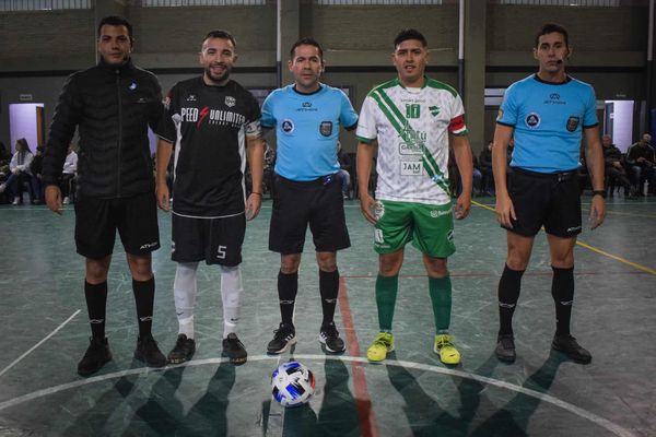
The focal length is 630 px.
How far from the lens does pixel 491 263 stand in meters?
6.77

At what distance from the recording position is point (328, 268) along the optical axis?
159 inches

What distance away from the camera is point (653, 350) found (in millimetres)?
3914

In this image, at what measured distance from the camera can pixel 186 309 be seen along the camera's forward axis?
12.6ft

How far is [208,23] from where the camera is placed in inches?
701

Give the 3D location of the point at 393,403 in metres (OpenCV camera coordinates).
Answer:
(0.32, 0.91, 3.12)

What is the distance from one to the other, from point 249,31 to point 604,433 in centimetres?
1656

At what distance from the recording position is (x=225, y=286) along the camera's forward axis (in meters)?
3.88

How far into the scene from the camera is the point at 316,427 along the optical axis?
287cm

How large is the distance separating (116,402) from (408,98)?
2.27 m

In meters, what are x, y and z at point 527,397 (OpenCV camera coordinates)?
(1.01, 0.90, 3.20)

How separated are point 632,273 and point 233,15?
14328 mm

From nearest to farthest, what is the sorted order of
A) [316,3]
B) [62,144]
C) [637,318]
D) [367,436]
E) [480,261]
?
1. [367,436]
2. [62,144]
3. [637,318]
4. [480,261]
5. [316,3]

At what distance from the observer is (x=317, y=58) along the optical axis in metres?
3.83

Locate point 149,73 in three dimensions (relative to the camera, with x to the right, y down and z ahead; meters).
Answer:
(-1.04, -0.84, 3.67)

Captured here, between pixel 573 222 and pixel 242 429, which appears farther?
pixel 573 222

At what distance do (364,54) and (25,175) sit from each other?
29.9 feet

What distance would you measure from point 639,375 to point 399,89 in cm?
209

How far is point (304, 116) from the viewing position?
152 inches

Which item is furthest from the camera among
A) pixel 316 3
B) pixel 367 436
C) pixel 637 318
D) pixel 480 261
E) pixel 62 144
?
pixel 316 3

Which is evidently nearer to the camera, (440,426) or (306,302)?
(440,426)

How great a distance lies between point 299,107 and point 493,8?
613 inches

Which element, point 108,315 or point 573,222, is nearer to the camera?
point 573,222
